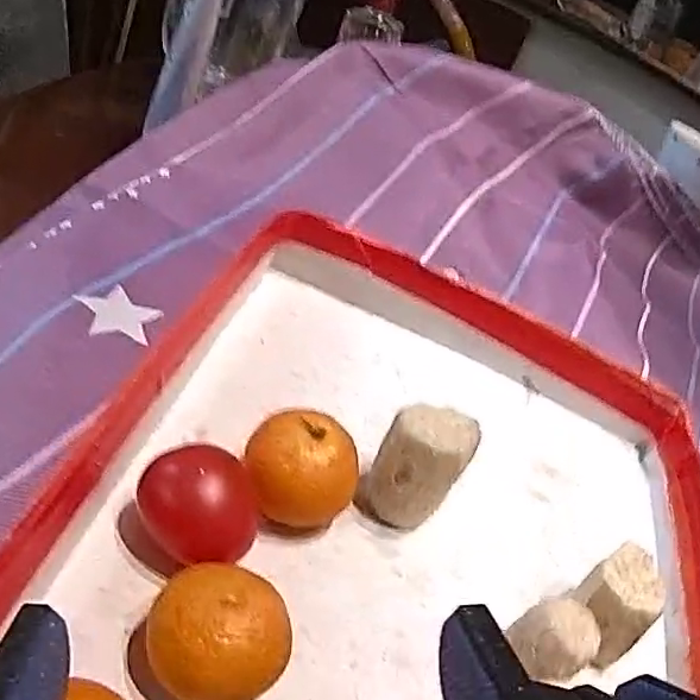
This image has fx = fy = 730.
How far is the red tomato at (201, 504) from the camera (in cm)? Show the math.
Actual size ≈ 3.0 cm
Edges: (141, 520), (253, 492)
Apparent size = √((253 - 141)² + (520 - 492)²) = 115 px
Depth = focal length × actual size / apparent size = 730 × 3.0 / 115 = 19.0 cm
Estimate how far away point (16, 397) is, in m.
0.231
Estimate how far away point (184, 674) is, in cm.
15.4
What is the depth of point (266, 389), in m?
0.258
